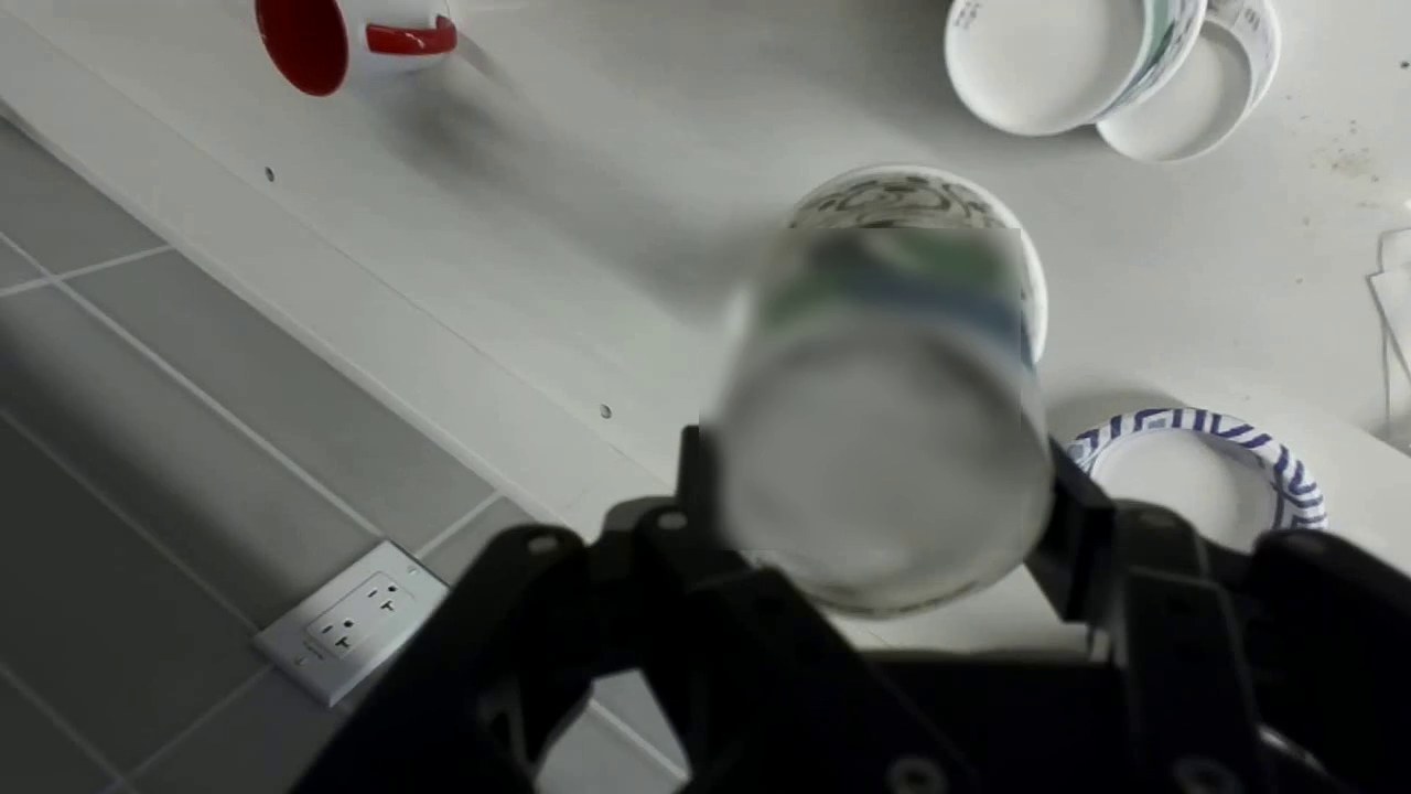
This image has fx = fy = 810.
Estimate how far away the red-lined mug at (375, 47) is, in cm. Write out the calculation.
True size ≈ 13.0 cm
Edges: (266, 47), (454, 47)
Apparent size = 454 - 266 = 188 px
Distance = focal length * true size / apparent size = 810 * 13.0 / 188 = 56.0 cm
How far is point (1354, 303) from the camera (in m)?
0.434
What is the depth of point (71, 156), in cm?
78.1
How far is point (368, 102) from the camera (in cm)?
69.8
